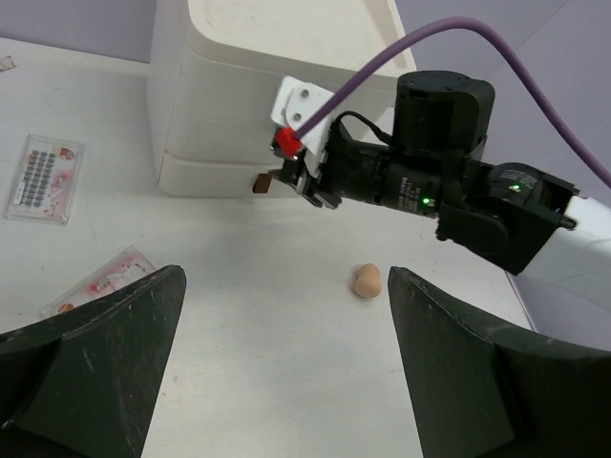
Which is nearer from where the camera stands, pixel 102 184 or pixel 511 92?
pixel 102 184

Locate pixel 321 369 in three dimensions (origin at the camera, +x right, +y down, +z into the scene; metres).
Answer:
(0.030, 0.181, 0.493)

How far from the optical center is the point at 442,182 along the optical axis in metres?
0.296

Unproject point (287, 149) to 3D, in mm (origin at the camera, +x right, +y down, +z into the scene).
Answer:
(-8, -64, 290)

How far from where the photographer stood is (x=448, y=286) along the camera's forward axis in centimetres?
66.2

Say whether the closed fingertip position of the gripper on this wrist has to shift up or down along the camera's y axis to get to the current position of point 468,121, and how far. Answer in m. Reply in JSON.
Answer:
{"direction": "up", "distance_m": 0.097}

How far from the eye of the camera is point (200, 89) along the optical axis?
0.360 meters

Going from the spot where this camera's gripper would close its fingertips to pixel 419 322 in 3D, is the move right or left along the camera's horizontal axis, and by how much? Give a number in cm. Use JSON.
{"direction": "right", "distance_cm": 4.2}

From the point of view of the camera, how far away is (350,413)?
481 millimetres

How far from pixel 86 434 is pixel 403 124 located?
0.280 m

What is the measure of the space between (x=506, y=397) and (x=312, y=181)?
11.30 inches

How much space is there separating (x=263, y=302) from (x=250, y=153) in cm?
19.7

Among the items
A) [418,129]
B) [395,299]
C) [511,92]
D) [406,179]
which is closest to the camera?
[395,299]

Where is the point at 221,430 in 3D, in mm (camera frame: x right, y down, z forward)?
(-84, 219, 411)

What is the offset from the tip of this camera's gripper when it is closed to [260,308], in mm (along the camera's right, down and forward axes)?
(-45, 84, 348)

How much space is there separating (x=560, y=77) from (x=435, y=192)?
611 millimetres

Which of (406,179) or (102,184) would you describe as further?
(102,184)

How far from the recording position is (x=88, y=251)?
44.0 cm

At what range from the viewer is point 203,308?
466 mm

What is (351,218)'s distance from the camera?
2.101ft

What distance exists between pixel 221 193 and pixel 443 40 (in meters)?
0.530

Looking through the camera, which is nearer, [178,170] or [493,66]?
[178,170]

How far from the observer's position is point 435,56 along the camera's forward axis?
74.5 centimetres

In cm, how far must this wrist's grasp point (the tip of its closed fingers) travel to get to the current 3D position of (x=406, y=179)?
20.6

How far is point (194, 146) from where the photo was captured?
43.2cm

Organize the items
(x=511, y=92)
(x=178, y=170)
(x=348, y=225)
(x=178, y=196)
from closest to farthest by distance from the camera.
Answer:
(x=178, y=170) < (x=178, y=196) < (x=348, y=225) < (x=511, y=92)

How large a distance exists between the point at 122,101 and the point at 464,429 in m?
0.608
